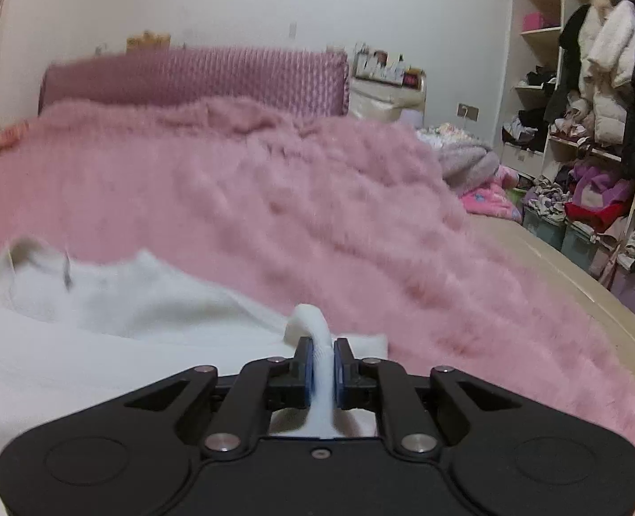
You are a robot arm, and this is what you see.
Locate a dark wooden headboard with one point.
I don't see the dark wooden headboard anywhere in the frame.
